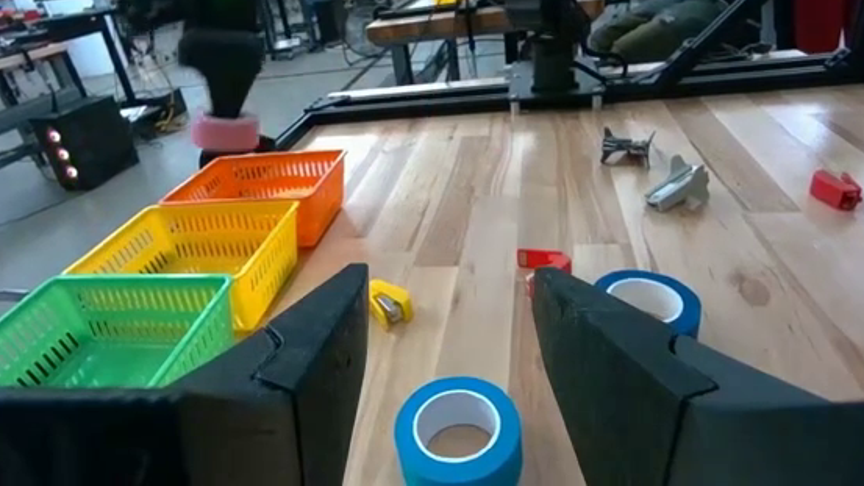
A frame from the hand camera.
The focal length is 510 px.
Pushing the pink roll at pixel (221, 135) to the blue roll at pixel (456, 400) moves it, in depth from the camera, closer
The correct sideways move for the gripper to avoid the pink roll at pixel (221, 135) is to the right.
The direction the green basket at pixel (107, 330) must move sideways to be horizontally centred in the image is right.
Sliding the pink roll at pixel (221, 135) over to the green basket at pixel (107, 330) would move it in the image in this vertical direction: down.
